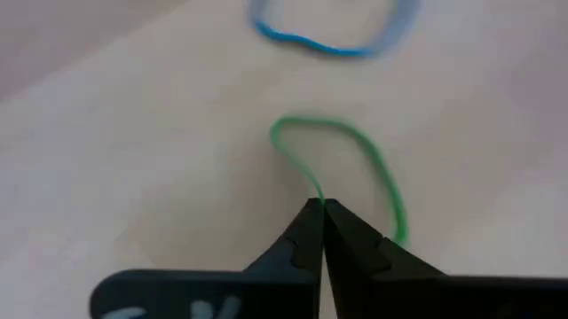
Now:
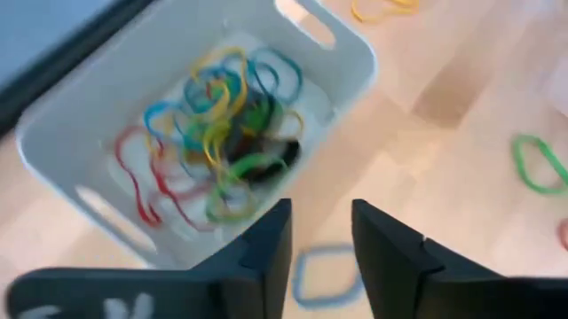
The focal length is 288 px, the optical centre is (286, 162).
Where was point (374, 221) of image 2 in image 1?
on the gripper
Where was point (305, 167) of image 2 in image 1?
out of view
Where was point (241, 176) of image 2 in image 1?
out of view
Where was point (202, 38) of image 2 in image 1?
out of view
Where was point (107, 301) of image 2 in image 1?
on the gripper
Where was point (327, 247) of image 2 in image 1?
out of view
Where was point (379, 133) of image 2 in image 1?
out of view
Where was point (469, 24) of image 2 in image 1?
out of view
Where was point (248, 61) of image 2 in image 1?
out of view
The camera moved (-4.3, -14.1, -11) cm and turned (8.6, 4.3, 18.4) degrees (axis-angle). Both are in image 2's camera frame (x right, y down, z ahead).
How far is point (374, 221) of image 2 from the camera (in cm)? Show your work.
Same point in image 1: it moves with the camera, so can't triangulate
Depth ≈ 8.4 cm
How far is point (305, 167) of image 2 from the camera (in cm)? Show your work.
Same point in image 1: out of view, so can't triangulate
Depth ≈ 25.5 cm
